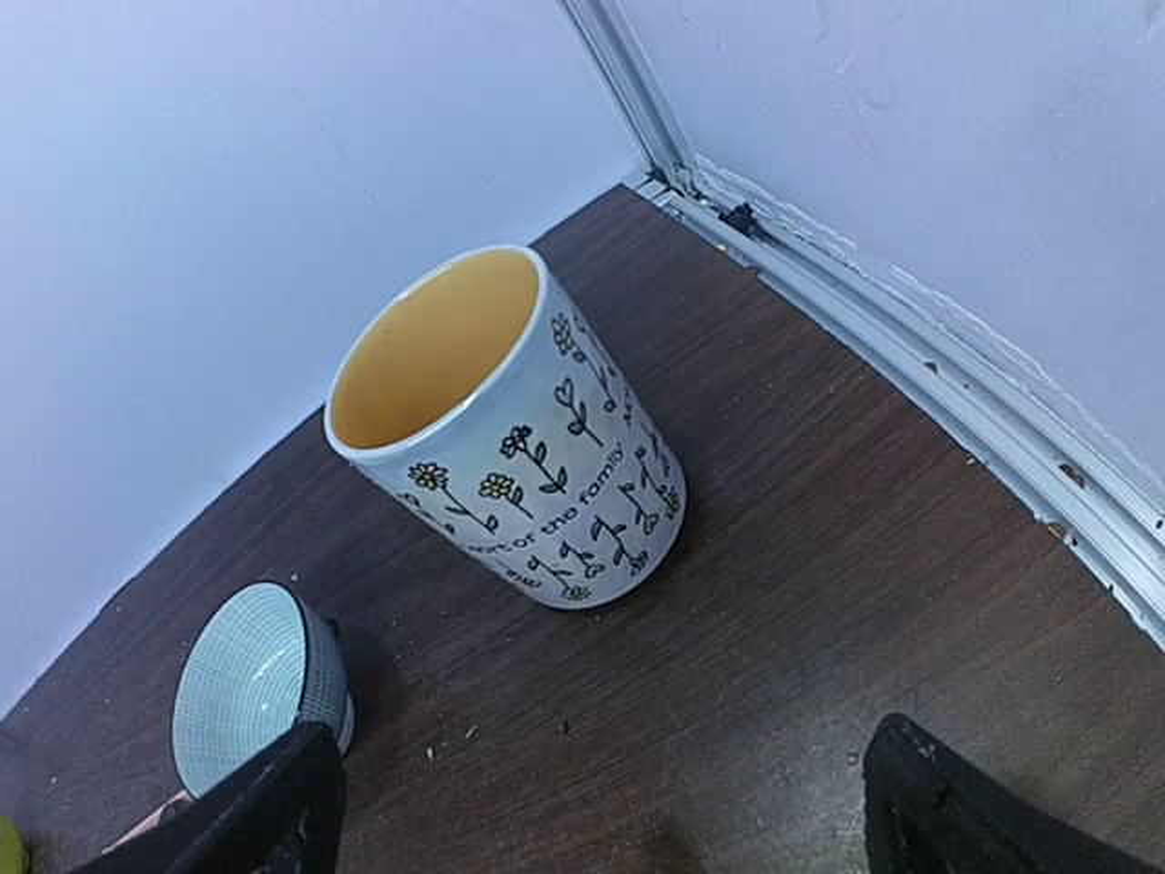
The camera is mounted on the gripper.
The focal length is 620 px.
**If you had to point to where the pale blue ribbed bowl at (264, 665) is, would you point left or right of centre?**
Left.

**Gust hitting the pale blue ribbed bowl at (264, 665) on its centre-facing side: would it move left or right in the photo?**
Left.

